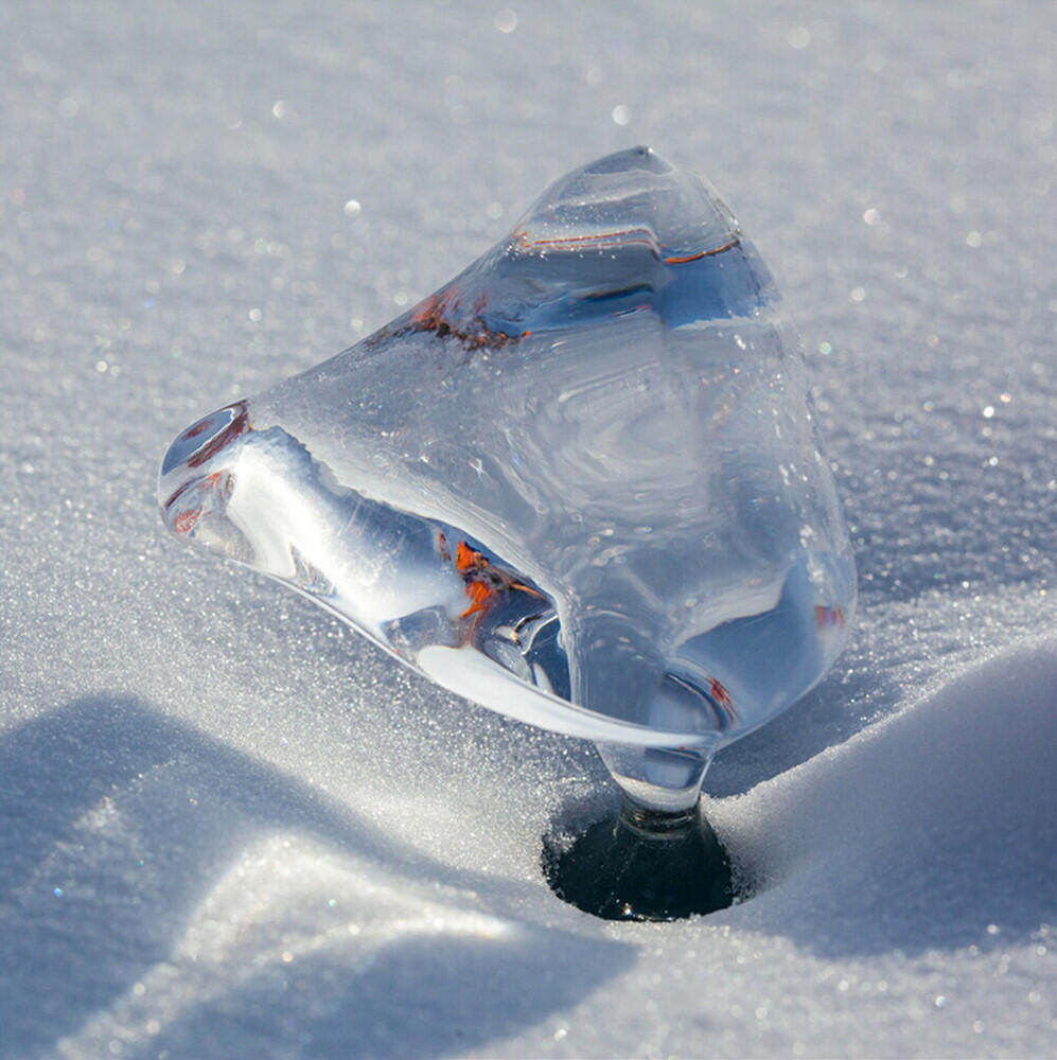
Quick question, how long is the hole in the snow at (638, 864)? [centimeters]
4.5 cm
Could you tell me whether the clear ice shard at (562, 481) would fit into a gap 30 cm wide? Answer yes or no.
yes
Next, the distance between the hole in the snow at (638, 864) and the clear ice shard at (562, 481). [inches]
3.5 in
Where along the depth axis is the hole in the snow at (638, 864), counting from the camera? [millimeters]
491 mm
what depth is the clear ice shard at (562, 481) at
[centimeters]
45.9 cm
